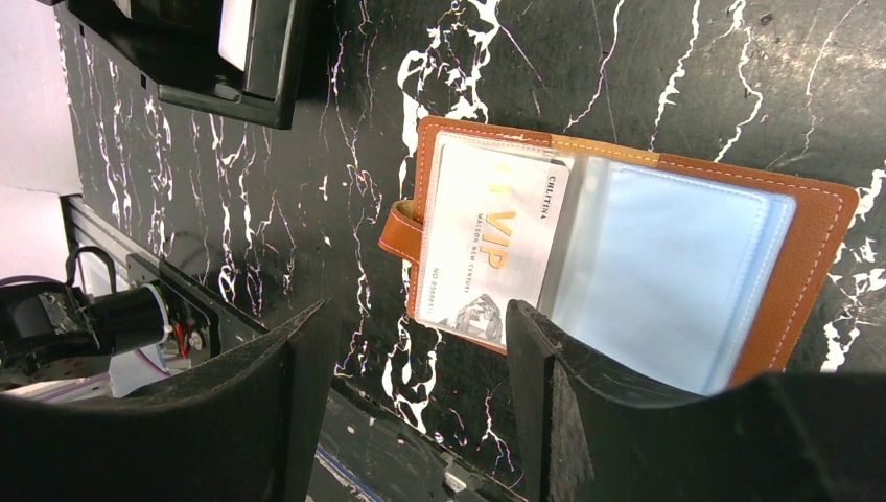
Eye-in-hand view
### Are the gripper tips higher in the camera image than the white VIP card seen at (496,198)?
Nope.

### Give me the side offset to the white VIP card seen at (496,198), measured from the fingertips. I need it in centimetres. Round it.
3cm to the right.

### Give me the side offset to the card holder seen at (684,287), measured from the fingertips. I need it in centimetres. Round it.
9cm to the right.

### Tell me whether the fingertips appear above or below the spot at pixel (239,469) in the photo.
Above.

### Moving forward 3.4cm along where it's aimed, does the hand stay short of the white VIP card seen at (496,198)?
Yep.

